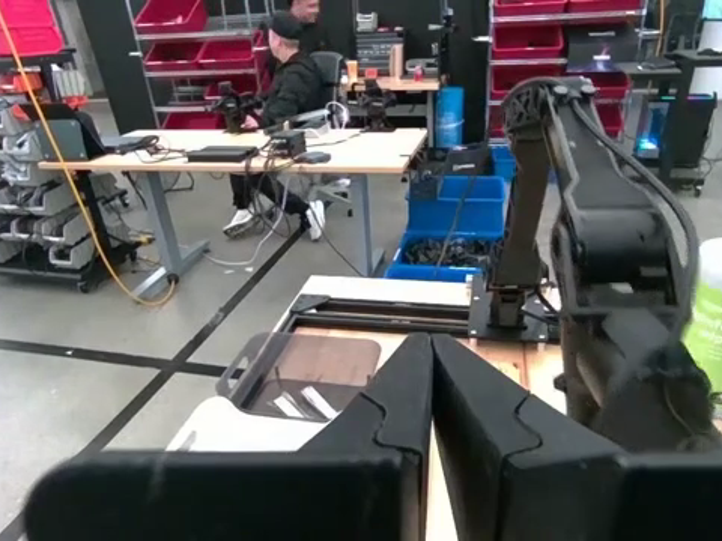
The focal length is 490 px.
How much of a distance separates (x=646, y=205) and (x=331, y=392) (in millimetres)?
501

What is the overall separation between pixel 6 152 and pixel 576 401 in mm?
3012

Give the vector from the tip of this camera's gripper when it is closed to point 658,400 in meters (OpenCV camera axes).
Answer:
(0.157, 0.056, 0.163)

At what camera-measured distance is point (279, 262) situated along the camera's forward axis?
3094 mm

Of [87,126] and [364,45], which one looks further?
[364,45]

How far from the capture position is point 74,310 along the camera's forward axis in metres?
2.739

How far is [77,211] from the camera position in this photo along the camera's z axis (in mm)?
2828

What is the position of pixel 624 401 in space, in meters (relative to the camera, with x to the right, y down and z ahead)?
(0.154, 0.077, 0.274)

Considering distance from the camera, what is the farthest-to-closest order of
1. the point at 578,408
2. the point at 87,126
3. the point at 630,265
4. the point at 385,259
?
the point at 385,259, the point at 87,126, the point at 578,408, the point at 630,265

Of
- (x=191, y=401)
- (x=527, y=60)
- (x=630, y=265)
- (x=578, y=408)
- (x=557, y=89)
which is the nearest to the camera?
(x=630, y=265)

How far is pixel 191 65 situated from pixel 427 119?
8.131 feet

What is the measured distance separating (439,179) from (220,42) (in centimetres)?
347.1

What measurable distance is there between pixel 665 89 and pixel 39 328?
14.685 feet

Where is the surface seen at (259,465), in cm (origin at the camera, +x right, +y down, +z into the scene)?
(-0.7, 1.4, 3.6)

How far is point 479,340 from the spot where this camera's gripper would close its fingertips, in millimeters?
712

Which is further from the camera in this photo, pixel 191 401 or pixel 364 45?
pixel 364 45

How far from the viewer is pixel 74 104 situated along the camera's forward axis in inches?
107.59

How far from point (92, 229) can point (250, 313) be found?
3.251ft

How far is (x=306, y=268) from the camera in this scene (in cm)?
297.9

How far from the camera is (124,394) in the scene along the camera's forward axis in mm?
2078

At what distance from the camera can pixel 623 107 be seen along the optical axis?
393.3 cm

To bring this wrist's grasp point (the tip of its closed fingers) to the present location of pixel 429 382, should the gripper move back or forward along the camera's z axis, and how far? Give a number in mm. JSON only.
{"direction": "back", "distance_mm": 28}

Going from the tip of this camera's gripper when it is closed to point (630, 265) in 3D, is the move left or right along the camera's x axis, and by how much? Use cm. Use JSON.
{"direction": "right", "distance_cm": 16.9}

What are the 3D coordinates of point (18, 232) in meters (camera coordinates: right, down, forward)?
(-1.910, -0.214, 2.811)

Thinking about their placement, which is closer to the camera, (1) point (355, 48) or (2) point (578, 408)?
(2) point (578, 408)

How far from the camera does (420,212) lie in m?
2.561

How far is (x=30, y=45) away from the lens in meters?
2.491
